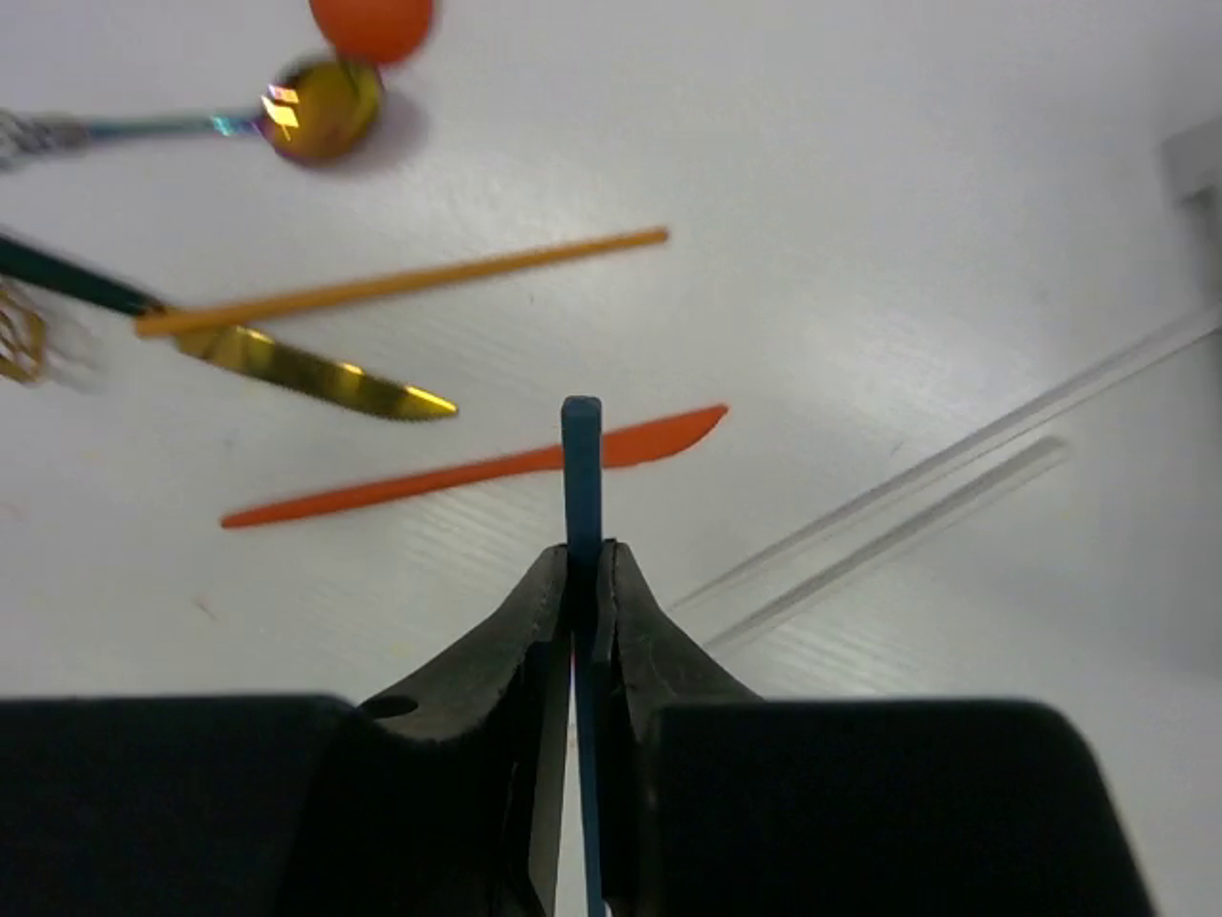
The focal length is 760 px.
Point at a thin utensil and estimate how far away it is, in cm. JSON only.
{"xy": [663, 438], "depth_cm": 26.4}
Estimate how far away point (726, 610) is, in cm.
27.1
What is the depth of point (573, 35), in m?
0.248
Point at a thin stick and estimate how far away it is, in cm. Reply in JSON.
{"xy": [409, 281], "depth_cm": 26.1}
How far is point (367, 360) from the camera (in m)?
0.268
